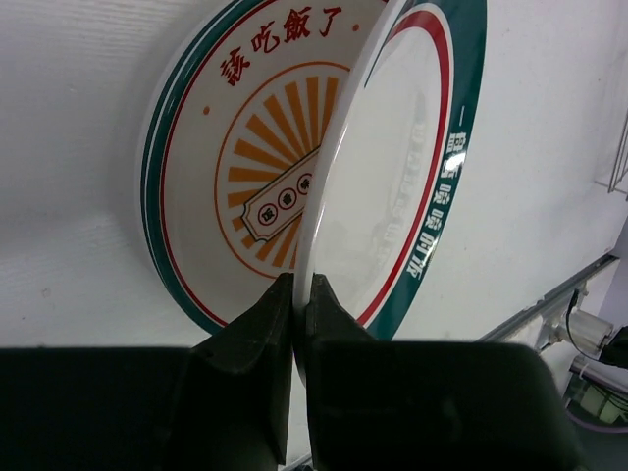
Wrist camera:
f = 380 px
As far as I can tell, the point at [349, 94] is 4.9 inches from the camera.
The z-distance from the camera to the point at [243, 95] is 6.8 inches.
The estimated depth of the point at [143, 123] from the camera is 6.6 inches.
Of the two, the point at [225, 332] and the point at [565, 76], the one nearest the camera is the point at [225, 332].
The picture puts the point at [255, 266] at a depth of 8.3 inches.
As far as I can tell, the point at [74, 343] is 7.3 inches from the camera.
